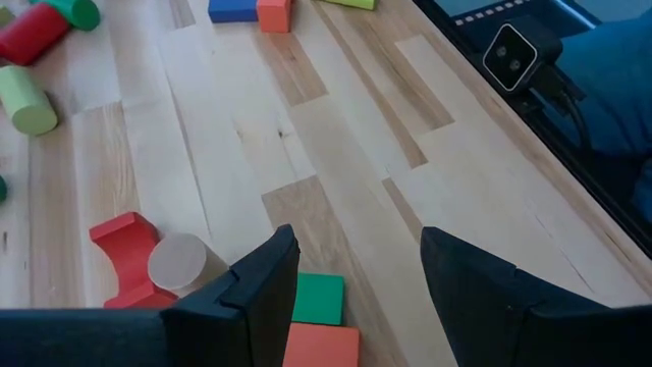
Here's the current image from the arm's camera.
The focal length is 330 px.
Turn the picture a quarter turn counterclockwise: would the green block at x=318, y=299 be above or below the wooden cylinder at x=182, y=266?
above
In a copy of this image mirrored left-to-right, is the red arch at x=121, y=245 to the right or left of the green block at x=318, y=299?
right
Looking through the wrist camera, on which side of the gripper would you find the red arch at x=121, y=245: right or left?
left
